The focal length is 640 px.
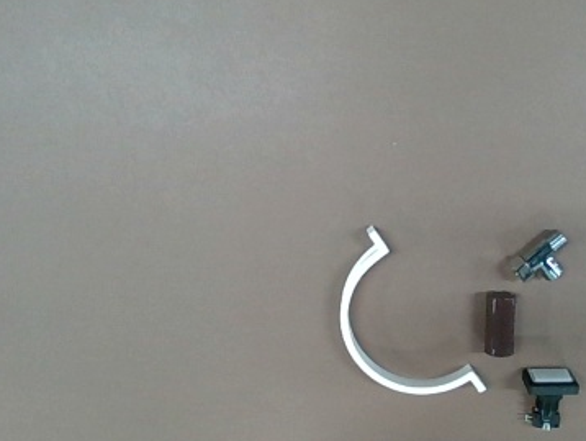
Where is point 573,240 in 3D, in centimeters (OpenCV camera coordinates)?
(27.9, 1.9, 60.0)

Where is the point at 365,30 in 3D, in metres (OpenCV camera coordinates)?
(0.069, -0.176, 0.596)

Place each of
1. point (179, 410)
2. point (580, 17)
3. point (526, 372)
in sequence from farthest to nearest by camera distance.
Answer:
point (179, 410)
point (526, 372)
point (580, 17)

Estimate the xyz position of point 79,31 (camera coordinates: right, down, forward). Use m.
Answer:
(-0.194, -0.172, 0.625)

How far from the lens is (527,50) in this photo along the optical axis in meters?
0.582

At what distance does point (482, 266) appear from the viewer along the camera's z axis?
613mm

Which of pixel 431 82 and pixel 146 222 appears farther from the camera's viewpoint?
pixel 146 222

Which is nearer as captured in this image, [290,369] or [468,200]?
[468,200]

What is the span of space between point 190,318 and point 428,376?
248 mm

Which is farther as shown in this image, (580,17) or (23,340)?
(23,340)

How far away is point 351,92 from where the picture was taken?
0.605 meters

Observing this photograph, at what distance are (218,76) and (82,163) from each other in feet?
0.511

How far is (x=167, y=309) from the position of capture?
0.653 metres

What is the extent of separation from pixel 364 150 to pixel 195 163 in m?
0.162

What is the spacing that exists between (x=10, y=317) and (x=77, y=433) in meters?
0.138

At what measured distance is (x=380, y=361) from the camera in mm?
637

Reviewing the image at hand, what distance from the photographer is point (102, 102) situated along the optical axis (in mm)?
632

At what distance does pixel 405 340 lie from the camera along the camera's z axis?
631mm

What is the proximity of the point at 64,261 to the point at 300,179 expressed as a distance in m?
0.247

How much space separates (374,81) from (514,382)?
335 millimetres

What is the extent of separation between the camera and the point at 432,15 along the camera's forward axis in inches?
23.15

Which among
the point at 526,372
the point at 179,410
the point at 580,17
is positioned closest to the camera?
the point at 580,17

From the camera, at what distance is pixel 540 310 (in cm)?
61.3
